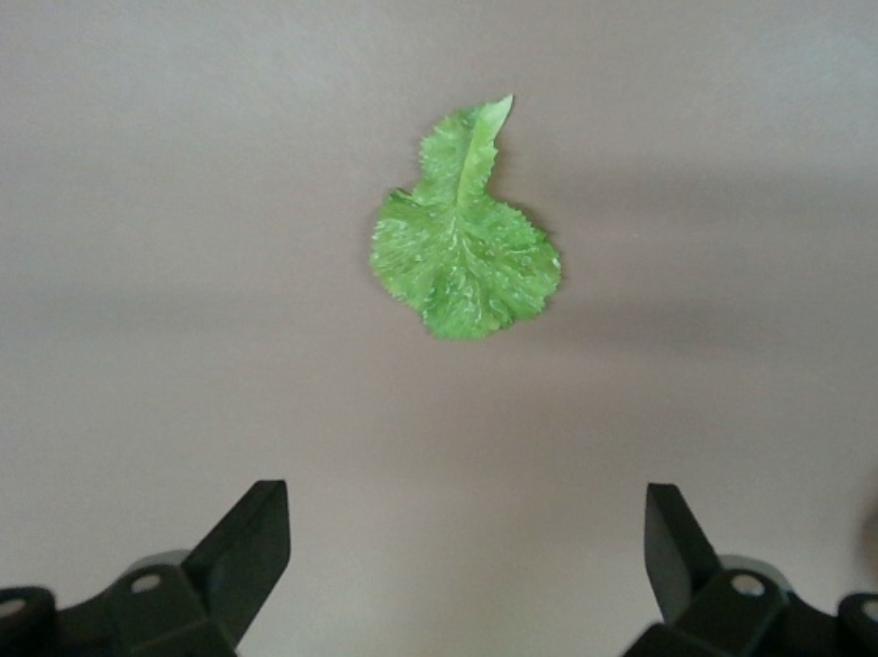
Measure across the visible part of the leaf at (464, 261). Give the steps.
Actual span ~ 14.3 cm
Opposite edges: (428, 137), (486, 334)
Span in pixels = sqrt((486 - 428)**2 + (334 - 137)**2) = 205 px
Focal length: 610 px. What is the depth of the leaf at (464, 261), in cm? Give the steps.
Depth = focal length * actual span / span in pixels = 610 * 14.3 / 205 = 42.6 cm
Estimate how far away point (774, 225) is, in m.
0.428
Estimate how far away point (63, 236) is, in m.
0.416
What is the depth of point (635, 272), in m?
0.436
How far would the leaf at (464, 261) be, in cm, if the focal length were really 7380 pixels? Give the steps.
Depth = focal length * actual span / span in pixels = 7380 * 14.3 / 205 = 514.8 cm
